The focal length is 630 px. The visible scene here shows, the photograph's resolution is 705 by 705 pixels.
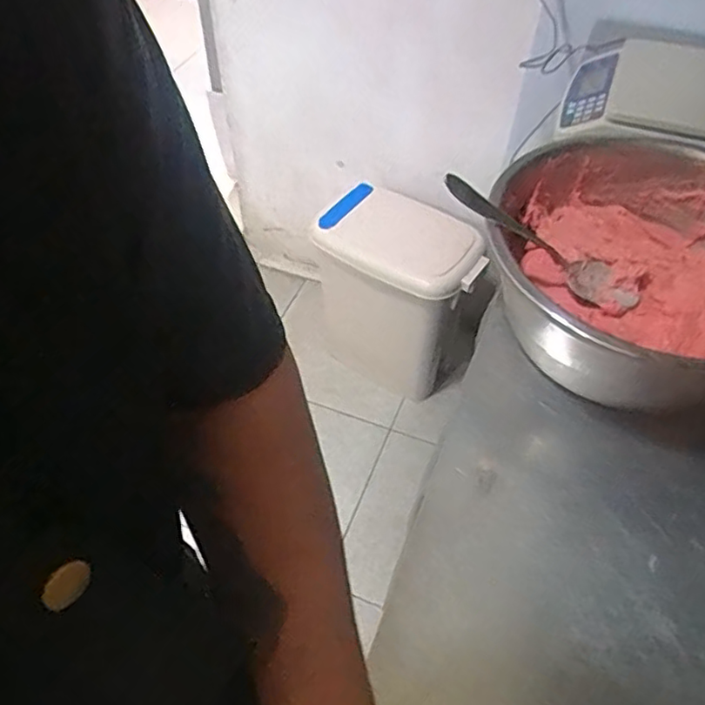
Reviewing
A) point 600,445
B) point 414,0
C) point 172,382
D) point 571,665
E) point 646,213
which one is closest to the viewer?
point 172,382

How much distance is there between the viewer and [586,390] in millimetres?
538

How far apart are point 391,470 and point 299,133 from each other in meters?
0.78

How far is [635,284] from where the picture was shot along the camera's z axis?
21.73 inches

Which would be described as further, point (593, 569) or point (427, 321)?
point (427, 321)

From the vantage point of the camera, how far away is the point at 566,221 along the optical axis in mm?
633

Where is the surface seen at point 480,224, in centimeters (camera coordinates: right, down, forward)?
(24.9, -25.1, 122.5)

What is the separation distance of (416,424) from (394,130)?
660mm

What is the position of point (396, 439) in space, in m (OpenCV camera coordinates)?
(0.101, 0.202, 1.448)

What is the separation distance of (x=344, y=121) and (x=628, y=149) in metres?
0.86

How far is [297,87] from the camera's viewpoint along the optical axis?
1362 mm

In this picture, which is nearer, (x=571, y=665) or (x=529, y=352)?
(x=571, y=665)

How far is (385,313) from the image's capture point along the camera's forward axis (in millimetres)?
1324

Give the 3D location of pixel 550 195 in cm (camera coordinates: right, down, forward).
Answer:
(19.7, -15.6, 62.3)

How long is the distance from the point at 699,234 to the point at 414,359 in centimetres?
78.2

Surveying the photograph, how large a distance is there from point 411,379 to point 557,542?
3.153ft

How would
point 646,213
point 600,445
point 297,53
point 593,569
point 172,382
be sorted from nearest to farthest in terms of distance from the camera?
point 172,382 → point 593,569 → point 600,445 → point 646,213 → point 297,53

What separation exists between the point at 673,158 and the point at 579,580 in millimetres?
437

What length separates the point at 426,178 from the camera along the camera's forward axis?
4.348ft

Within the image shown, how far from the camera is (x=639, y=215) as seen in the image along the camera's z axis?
0.65 m

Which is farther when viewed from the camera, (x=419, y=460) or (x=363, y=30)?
(x=419, y=460)

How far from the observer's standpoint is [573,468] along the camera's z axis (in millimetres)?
525

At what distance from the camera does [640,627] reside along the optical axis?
443 mm
